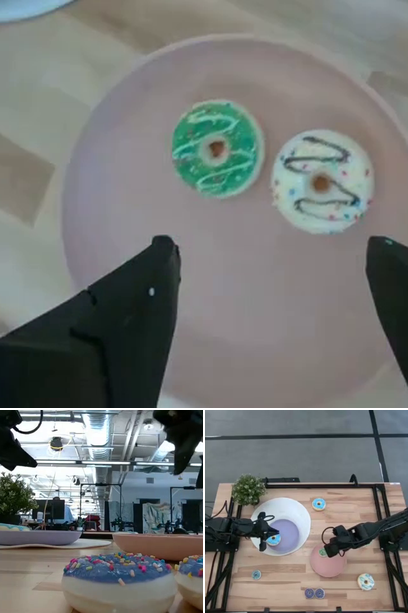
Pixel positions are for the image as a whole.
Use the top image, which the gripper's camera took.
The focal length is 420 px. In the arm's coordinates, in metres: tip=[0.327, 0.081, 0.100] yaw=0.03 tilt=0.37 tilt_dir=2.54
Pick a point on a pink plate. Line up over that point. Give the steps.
Pink plate: at (246, 332)
Where the gripper would land: (314, 195)
Offset right in the image ≈ -0.035 m
Offset up in the image ≈ -0.082 m
Image right, in the arm's axes = (cos(yaw), sin(yaw)) = (cos(0.03), sin(0.03)) = (1.000, 0.030)
Image up, in the arm's axes = (-sin(yaw), cos(yaw)) = (-0.030, 1.000)
Move = offset right × image right + offset up × image up = -0.035 × (1.000, 0.030) + (-0.082) × (-0.030, 1.000) = (-0.033, -0.083) m
New position = tip + move = (0.327, 0.081) + (-0.033, -0.083) = (0.294, -0.002) m
Length of the move = √((-0.033)² + (-0.083)²) = 0.089 m
Lined up to begin with (within 0.02 m)? 0.089 ≥ 0.02, so no
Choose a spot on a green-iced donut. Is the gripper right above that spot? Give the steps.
Green-iced donut: at (217, 149)
Where the gripper would land: (314, 195)
Offset right in the image ≈ -0.048 m
Offset up in the image ≈ 0.019 m
Image right, in the arm's axes = (cos(yaw), sin(yaw)) = (cos(0.03), sin(0.03)) = (1.000, 0.030)
Image up, in the arm's axes = (-sin(yaw), cos(yaw)) = (-0.030, 1.000)
Move = offset right × image right + offset up × image up = -0.048 × (1.000, 0.030) + 0.019 × (-0.030, 1.000) = (-0.049, 0.018) m
New position = tip + move = (0.327, 0.081) + (-0.049, 0.018) = (0.278, 0.099) m
Length of the move = √((-0.049)² + 0.018²) = 0.052 m
Lined up (within 0.02 m)? 0.052 ≥ 0.02, so no
